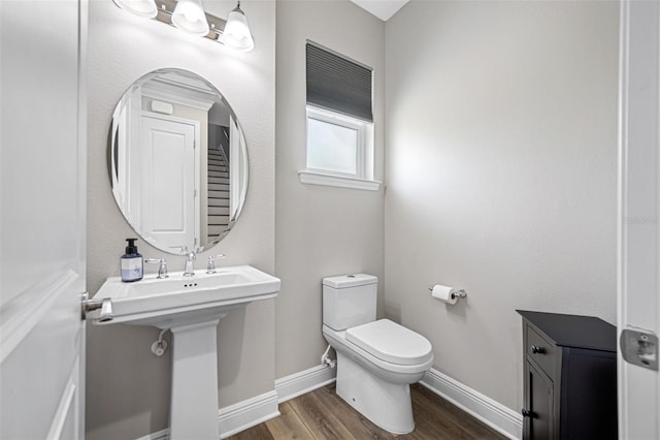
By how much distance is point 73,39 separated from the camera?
21.9 inches

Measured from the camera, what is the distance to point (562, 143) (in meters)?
1.36

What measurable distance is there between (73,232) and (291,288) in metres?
1.42

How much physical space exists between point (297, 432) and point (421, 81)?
2.40 meters

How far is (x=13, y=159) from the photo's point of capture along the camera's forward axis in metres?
0.27

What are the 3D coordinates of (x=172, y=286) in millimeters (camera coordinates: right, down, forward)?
(-739, 312, 1321)

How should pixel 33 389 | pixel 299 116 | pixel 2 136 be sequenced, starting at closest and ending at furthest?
1. pixel 2 136
2. pixel 33 389
3. pixel 299 116

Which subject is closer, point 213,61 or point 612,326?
point 612,326

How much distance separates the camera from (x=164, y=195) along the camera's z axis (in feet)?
4.78

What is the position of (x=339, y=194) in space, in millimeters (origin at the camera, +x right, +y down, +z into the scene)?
(74, -190, 2121)

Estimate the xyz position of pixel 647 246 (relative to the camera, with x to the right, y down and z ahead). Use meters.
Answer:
(0.53, 0.04, 0.47)

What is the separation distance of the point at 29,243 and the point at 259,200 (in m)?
1.38

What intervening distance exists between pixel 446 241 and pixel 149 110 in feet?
6.16

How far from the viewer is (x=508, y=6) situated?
1.56 metres

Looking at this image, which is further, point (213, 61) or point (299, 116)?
point (299, 116)

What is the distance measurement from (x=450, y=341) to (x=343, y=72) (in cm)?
209

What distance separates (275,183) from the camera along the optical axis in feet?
6.02

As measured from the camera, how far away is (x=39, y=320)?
328mm

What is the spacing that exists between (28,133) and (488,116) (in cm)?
192

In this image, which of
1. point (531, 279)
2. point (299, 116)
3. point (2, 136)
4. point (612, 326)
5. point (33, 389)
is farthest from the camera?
point (299, 116)

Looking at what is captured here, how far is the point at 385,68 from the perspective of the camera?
2.39 metres

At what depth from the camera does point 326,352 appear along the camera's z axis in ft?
6.57

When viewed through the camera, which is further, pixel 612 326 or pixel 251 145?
pixel 251 145
